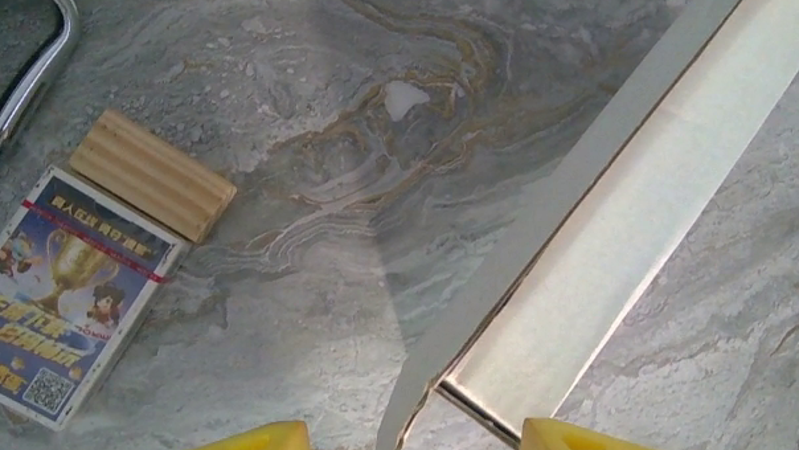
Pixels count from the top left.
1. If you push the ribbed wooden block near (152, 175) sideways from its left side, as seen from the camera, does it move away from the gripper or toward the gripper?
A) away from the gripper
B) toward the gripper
B
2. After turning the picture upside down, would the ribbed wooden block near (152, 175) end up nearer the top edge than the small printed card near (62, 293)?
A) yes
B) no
B
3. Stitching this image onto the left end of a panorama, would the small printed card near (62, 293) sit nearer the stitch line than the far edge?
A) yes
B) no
B
